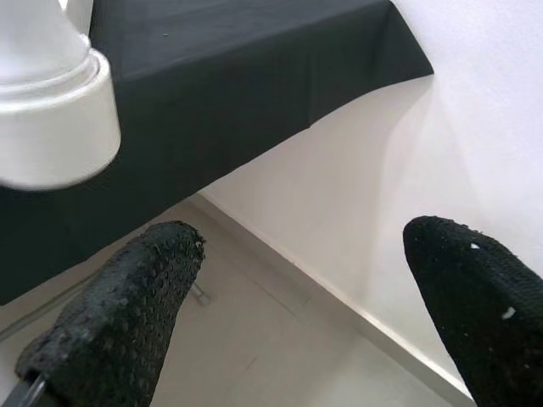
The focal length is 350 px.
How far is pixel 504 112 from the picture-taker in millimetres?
447

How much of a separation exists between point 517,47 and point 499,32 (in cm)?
2.8

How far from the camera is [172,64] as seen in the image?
0.256 meters

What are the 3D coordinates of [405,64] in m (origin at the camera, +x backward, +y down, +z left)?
(-0.475, -0.194, -0.182)

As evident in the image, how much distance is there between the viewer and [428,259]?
0.087 meters

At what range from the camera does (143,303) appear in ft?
0.216

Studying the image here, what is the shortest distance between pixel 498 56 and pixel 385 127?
187mm

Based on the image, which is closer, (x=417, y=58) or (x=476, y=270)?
(x=476, y=270)

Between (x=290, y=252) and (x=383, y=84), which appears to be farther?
(x=290, y=252)

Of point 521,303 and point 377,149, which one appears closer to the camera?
point 521,303

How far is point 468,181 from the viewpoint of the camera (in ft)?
1.726

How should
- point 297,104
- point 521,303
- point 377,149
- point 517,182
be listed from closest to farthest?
point 521,303 < point 297,104 < point 517,182 < point 377,149

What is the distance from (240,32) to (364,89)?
0.790 ft

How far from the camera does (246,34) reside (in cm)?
31.2

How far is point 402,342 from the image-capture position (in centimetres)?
85.3

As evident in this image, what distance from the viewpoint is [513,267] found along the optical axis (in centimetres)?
6.8

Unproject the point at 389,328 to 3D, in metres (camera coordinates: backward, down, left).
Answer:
(-0.854, 0.311, -0.286)

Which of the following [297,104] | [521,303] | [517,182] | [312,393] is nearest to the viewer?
[521,303]

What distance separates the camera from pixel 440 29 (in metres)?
0.448

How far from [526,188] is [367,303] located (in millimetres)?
478

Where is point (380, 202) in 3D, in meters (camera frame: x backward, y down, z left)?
(-0.666, -0.003, -0.205)

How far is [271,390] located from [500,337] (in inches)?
34.34

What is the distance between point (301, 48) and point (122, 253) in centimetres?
32.8
